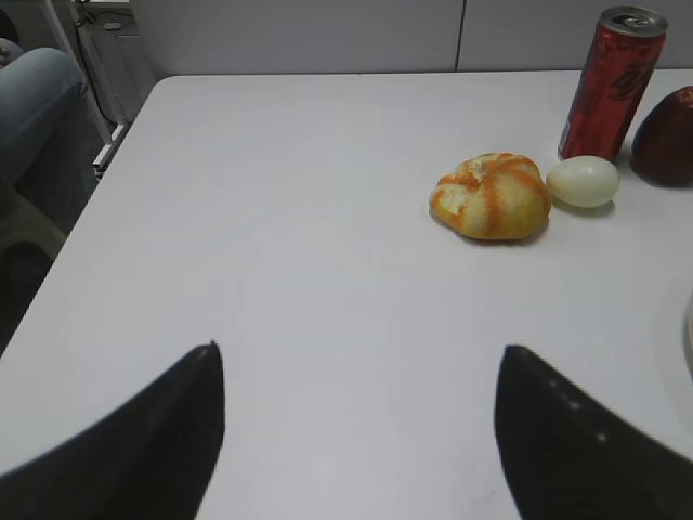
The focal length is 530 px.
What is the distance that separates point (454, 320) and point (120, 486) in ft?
1.166

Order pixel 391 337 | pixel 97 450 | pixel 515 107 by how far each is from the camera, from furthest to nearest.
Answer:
pixel 515 107, pixel 391 337, pixel 97 450

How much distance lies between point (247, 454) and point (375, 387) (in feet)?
0.311

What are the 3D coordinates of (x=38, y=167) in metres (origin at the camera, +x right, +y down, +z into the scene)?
(-0.538, -0.131, 0.939)

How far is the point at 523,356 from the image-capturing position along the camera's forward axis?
10.9 cm

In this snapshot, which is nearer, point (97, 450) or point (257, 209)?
point (97, 450)

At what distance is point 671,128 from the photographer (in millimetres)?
477

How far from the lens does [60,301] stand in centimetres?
43.5

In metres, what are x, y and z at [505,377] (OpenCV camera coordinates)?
(0.033, 0.028, 0.112)

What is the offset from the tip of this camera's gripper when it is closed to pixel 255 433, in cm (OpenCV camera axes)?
(-6.2, 9.4, 23.1)

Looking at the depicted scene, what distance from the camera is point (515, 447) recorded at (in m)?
0.106

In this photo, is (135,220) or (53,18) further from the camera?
(53,18)

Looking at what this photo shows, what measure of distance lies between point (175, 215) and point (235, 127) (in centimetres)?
15.0

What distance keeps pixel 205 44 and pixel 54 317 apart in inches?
15.53

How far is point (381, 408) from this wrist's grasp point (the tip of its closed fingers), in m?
0.254

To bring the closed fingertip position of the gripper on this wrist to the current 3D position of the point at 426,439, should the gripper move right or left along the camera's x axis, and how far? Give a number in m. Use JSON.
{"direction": "right", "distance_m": 0.049}

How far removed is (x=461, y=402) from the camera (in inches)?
14.22

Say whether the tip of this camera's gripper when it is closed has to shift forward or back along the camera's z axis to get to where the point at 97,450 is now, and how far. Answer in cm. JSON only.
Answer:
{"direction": "back", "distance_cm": 4.3}

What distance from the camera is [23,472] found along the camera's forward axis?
72mm

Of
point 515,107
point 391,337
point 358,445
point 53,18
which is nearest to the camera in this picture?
point 358,445

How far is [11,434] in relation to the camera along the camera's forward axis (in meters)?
0.356

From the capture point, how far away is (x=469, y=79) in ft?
2.177

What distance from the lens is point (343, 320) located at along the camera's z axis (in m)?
0.412

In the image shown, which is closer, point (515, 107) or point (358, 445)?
point (358, 445)

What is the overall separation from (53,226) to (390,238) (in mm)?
638

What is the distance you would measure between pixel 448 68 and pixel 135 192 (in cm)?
40.8

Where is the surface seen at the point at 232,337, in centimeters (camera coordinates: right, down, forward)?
(-8.7, 7.2, 40.5)
